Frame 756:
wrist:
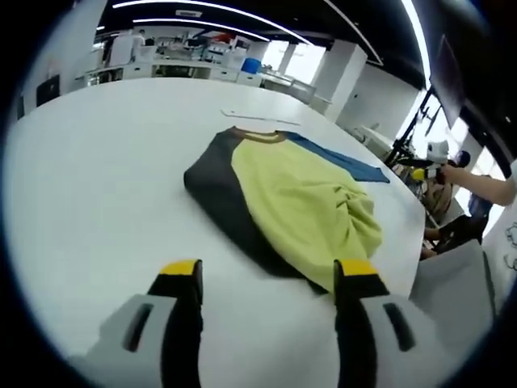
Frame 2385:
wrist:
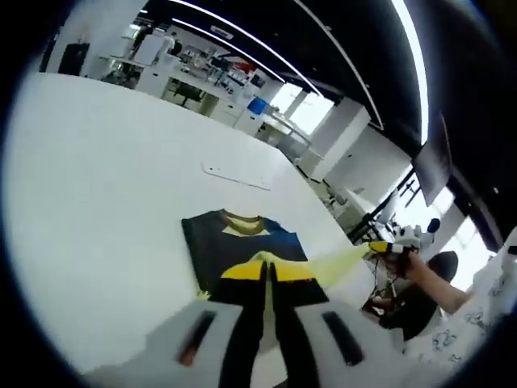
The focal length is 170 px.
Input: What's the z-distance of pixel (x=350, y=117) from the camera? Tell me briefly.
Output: Roughly 3888 mm.
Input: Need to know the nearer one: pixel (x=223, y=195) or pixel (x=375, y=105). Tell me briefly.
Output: Pixel (x=223, y=195), I think.
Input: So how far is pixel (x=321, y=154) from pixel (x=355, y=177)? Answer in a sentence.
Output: It comes to 1414 mm.
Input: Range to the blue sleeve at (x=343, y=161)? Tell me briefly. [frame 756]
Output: Approximately 457 mm.
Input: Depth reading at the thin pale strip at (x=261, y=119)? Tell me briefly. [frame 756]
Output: About 491 mm from the camera.
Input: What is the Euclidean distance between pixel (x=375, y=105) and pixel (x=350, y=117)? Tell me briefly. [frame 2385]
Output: Approximately 816 mm.
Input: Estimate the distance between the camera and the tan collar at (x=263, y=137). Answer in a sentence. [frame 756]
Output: Its depth is about 369 mm.
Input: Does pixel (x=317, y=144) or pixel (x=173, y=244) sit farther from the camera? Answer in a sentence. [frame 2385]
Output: Pixel (x=317, y=144), it's more distant.
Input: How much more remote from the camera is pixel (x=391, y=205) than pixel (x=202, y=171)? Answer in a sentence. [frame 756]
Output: That's about 186 mm.
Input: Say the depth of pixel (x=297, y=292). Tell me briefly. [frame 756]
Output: Close to 150 mm.
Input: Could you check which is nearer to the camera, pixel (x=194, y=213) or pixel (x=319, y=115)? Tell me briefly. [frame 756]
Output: pixel (x=194, y=213)
